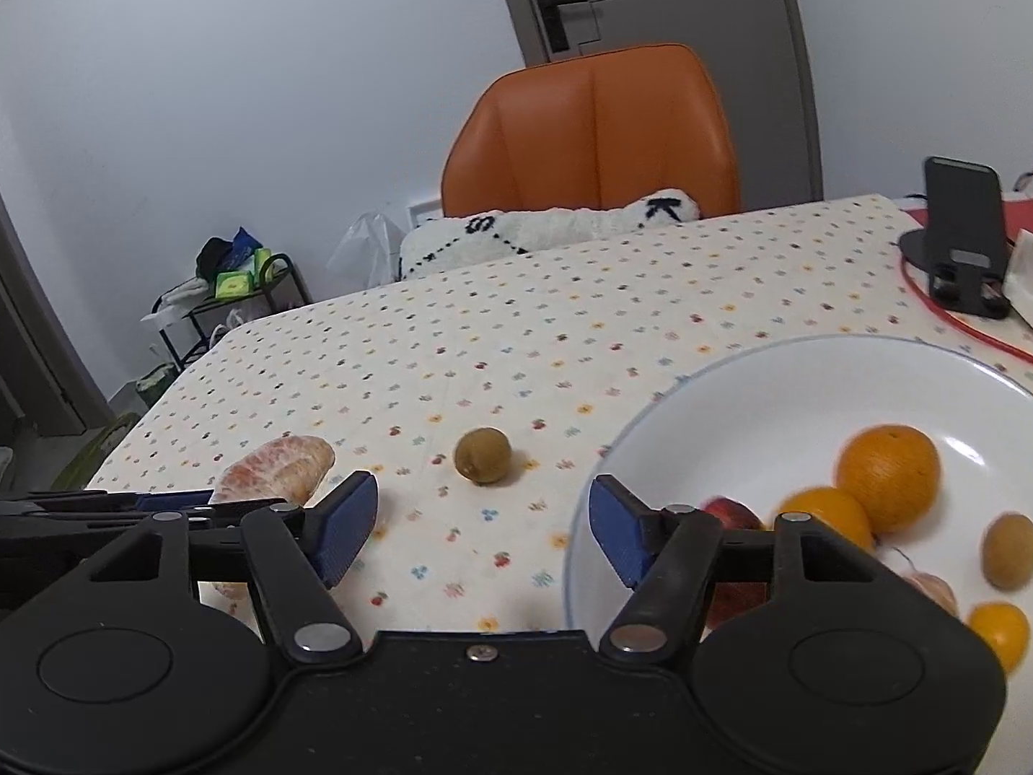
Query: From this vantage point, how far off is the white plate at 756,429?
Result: around 0.21 meters
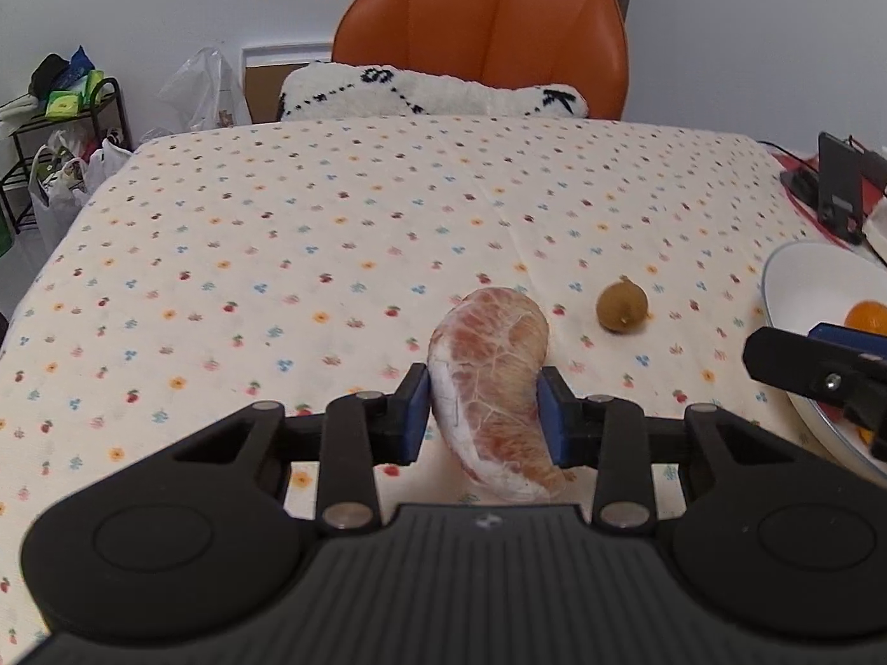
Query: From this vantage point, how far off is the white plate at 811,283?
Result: around 0.27 meters
